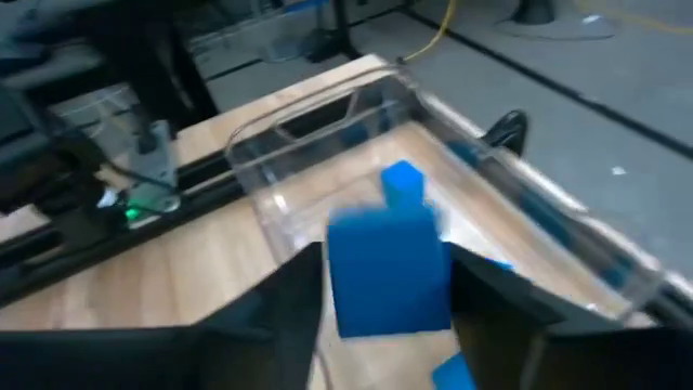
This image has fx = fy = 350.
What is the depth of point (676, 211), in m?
1.234
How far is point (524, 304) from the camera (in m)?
0.066
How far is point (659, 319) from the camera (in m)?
0.232
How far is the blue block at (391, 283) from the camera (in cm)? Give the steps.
Physical size ≈ 3.3 cm
Edge pixels: (384, 209), (396, 333)
Size in the image = √((396 - 384)² + (333 - 209)²) = 125 px
Depth = focal length · physical size / size in the image = 350 · 3.3 / 125 = 9.2 cm
